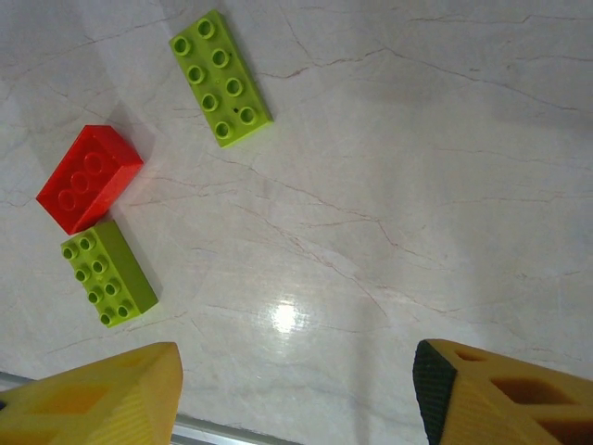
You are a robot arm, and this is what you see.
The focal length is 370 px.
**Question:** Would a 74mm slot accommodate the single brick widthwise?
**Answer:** yes

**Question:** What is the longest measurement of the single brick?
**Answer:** 63mm

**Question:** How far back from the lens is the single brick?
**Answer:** 190mm

